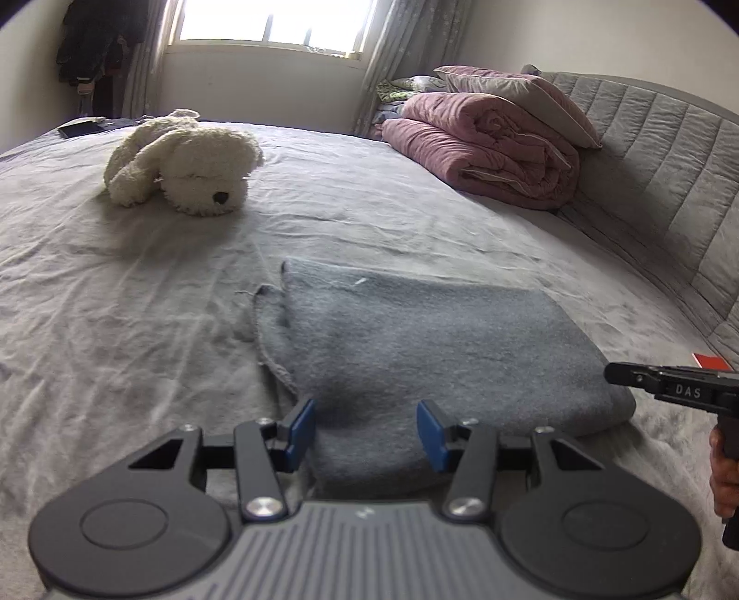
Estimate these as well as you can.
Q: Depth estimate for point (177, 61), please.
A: 154.5 centimetres.
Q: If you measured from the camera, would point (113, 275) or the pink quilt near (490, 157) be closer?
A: Point (113, 275).
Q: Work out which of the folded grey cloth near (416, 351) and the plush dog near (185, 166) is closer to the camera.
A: The folded grey cloth.
